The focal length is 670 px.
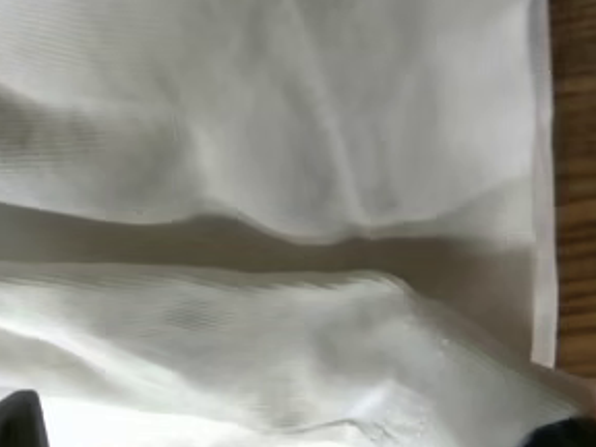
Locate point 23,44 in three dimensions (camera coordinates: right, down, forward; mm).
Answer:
(-37, -25, 90)

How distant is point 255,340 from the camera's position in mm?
117

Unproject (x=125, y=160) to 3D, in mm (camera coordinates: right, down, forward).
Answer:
(-26, -10, 100)

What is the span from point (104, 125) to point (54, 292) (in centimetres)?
3.5

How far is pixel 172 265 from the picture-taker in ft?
0.369

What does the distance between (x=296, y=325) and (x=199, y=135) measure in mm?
38

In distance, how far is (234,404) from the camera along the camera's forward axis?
0.416ft

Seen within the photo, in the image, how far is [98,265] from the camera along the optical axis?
0.113 m

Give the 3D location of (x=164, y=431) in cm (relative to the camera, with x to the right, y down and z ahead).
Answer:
(-2.9, 4.4, 14.7)

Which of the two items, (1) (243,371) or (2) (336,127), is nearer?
(2) (336,127)

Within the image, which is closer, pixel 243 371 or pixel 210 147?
pixel 210 147

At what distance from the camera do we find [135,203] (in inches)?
4.15

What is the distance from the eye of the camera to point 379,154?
95 millimetres

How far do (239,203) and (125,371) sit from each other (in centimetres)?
4.5

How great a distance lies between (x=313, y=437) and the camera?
0.449 ft

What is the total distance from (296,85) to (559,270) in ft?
0.171

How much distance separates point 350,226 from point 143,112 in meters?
0.035

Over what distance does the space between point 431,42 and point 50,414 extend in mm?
115

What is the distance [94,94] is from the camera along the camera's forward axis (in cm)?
9.4

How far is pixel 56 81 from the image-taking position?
9.3cm
